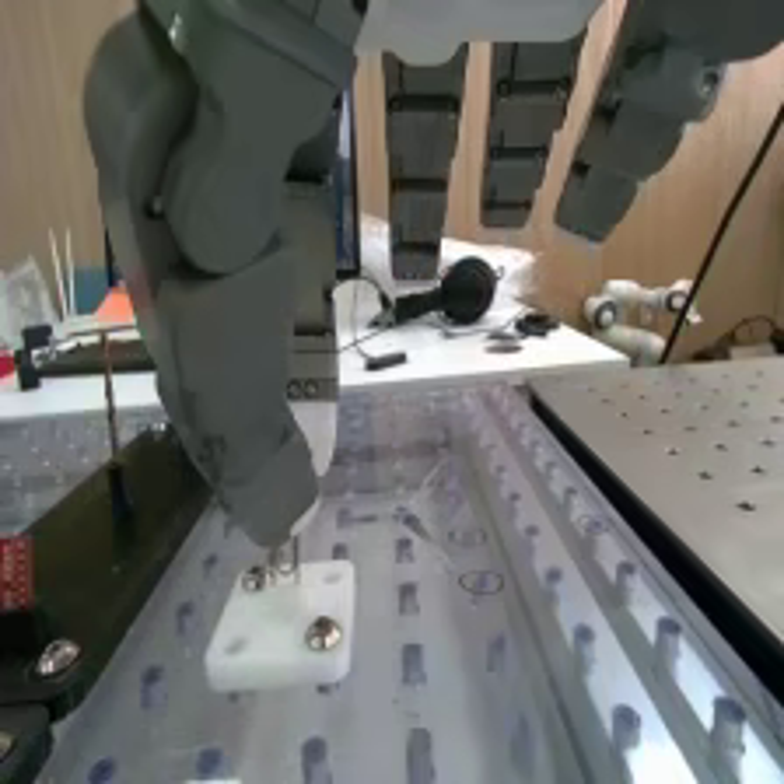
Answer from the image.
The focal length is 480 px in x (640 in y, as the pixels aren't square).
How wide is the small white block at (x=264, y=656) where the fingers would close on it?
4.0 cm.
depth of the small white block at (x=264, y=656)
13.1 cm.
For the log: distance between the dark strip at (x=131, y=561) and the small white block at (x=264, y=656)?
7.3 cm.
